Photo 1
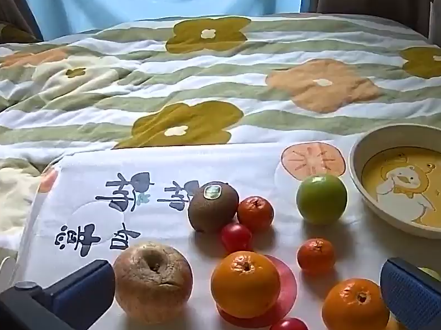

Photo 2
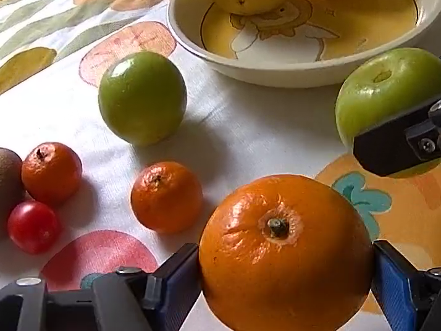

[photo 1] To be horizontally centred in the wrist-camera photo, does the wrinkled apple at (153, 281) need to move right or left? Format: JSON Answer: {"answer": "right"}
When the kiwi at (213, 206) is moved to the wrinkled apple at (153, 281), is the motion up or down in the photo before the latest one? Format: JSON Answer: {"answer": "down"}
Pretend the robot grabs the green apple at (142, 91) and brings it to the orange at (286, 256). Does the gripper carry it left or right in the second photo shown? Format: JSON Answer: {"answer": "right"}
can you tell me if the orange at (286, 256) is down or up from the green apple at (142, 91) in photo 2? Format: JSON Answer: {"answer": "down"}
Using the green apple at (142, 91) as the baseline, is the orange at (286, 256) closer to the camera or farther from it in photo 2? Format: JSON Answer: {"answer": "closer"}
